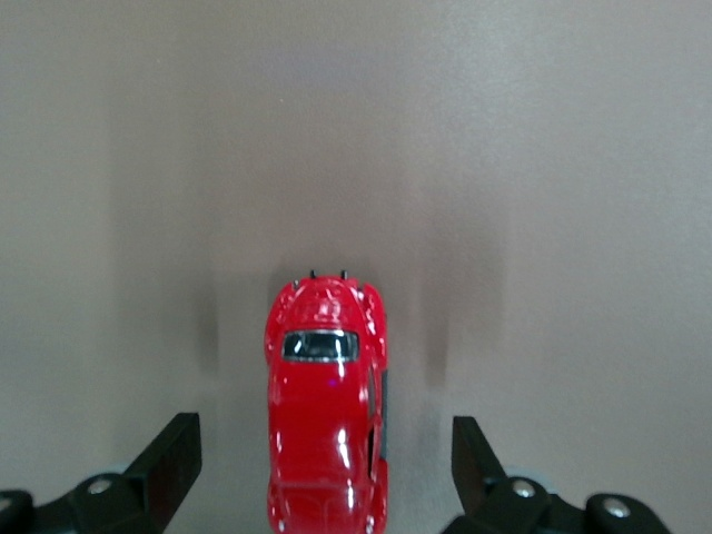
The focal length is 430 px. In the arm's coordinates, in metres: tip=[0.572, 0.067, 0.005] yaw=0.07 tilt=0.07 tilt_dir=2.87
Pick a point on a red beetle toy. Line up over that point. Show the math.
Red beetle toy: pixel (326, 401)
Where the gripper would land: (330, 425)
Offset right in the image ≈ 0.003 m
Offset up in the image ≈ 0.023 m
Image right, in the arm's axes = (cos(yaw), sin(yaw)) = (cos(0.07), sin(0.07)) = (0.998, 0.070)
Image up, in the arm's axes = (-sin(yaw), cos(yaw)) = (-0.070, 0.998)
Move = offset right × image right + offset up × image up = 0.003 × (0.998, 0.070) + 0.023 × (-0.070, 0.998) = (0.001, 0.023) m
New position = tip + move = (0.572, 0.067) + (0.001, 0.023) = (0.573, 0.090) m
Length of the move = √(0.001² + 0.023²) = 0.023 m
Lined up already (within 0.02 m)? 0.023 ≥ 0.02, so no
